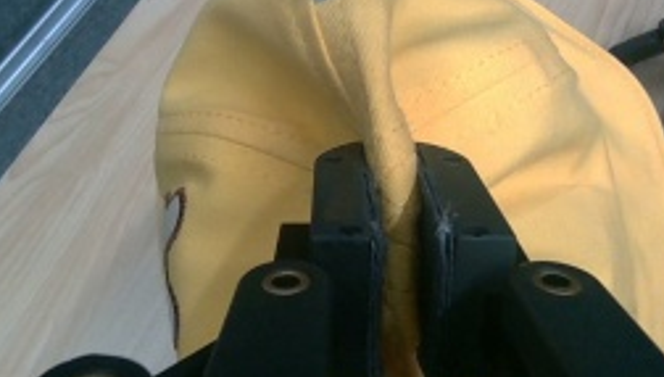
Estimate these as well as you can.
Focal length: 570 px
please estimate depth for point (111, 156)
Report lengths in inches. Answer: 18.3
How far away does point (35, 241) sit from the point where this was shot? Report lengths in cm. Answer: 44.7
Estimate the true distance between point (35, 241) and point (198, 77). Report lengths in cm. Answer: 37.9
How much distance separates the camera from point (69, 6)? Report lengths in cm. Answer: 125.8
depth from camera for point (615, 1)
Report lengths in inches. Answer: 18.4
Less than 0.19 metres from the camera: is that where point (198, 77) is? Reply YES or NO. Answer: YES
